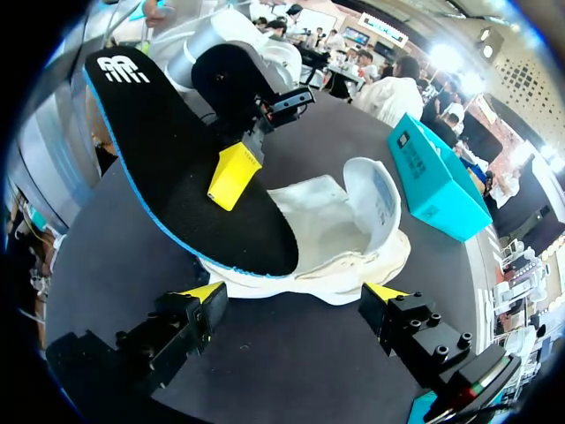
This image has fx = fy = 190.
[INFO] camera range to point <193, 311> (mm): 65
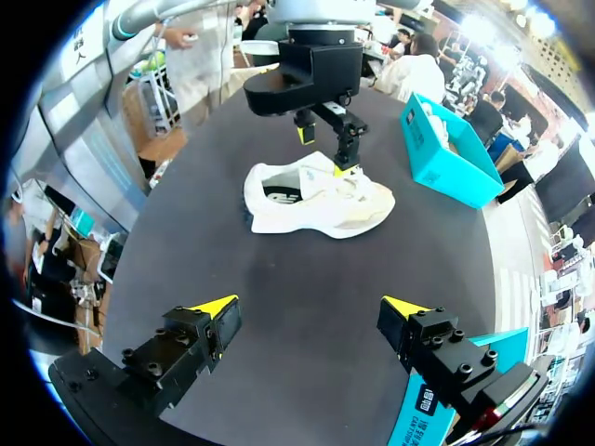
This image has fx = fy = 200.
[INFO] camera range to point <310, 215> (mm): 305
